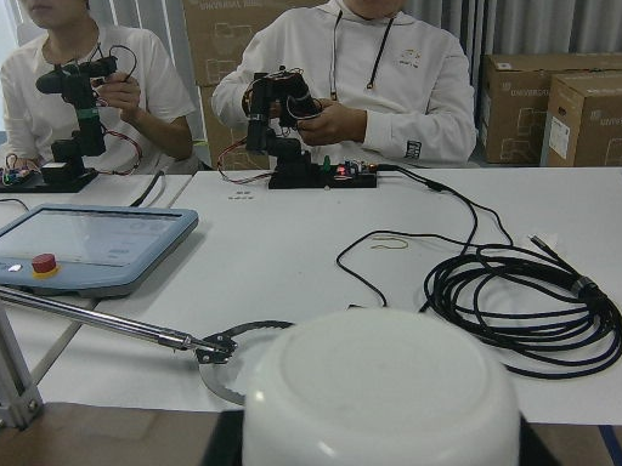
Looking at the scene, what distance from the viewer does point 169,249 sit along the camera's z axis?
0.811 meters

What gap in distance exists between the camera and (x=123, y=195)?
1.029 metres

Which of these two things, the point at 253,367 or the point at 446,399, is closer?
the point at 446,399

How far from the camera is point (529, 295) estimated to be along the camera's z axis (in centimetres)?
69.5

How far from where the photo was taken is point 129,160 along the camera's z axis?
4.603 feet

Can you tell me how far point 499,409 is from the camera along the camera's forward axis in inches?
4.31

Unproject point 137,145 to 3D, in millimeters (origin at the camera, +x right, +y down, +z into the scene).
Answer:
(-430, -219, 1418)

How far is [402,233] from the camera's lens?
85.6cm

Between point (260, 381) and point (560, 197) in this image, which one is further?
point (560, 197)

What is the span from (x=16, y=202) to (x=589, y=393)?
3.167ft

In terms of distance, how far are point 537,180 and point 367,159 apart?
408 mm

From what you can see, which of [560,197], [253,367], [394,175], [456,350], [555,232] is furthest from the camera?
[394,175]

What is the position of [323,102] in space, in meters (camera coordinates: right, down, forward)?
(0.027, -0.274, 1.187)

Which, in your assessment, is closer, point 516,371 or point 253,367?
point 516,371

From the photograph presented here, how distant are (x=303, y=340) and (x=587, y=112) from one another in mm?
2502

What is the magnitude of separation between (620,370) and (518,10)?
2.770 metres

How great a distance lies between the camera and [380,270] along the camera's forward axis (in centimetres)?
77.2

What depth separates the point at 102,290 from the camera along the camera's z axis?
2.398ft

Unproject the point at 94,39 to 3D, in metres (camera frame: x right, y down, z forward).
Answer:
(-0.513, -0.459, 1.352)

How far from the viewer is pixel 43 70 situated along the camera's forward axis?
1328mm

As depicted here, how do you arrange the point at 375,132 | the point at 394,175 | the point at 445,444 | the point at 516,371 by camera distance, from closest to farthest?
the point at 445,444
the point at 516,371
the point at 394,175
the point at 375,132

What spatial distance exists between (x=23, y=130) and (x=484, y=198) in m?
1.108

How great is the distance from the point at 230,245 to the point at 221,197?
0.182m
